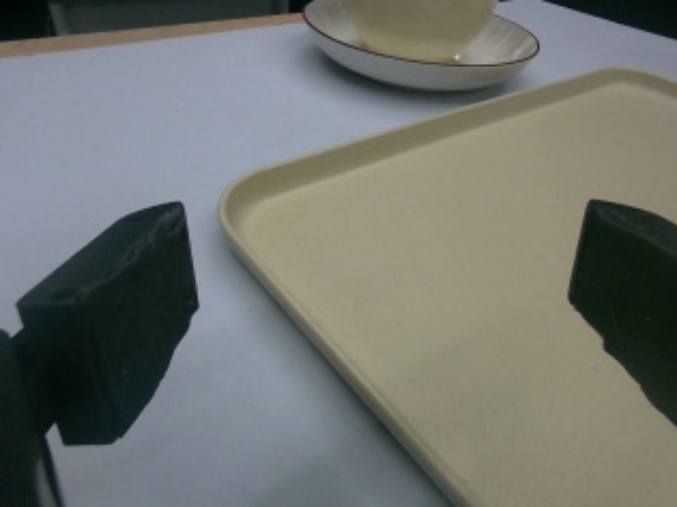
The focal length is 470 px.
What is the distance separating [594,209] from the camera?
9.1 cm

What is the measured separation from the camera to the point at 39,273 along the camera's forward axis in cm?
16.8

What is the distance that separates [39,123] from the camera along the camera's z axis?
0.822ft

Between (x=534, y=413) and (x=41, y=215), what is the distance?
19.8cm

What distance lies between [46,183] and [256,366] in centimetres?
13.8

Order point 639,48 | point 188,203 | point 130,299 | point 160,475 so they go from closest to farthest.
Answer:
1. point 130,299
2. point 160,475
3. point 188,203
4. point 639,48

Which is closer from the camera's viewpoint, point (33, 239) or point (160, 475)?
point (160, 475)

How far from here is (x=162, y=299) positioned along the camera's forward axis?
0.266ft

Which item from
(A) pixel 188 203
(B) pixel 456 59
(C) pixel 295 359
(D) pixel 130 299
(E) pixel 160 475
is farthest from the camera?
(B) pixel 456 59

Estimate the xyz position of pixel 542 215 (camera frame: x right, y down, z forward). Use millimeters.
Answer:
(98, -18, 221)

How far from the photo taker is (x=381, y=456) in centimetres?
12.7

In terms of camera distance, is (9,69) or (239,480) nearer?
(239,480)

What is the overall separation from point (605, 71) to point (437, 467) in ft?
1.20

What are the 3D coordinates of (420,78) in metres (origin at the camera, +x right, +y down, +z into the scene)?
(0.053, -0.113, 0.298)

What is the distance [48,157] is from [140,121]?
0.06 m

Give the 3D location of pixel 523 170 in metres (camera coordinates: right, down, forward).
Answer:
(0.102, -0.045, 0.253)

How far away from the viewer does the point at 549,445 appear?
5.15 inches

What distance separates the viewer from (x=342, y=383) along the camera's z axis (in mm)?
144

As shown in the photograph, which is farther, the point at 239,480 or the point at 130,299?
the point at 239,480

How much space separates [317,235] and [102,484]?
11.3 cm

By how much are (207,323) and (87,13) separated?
65.83 inches

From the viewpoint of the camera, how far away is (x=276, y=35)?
402 millimetres

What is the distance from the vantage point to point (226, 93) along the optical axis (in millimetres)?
303
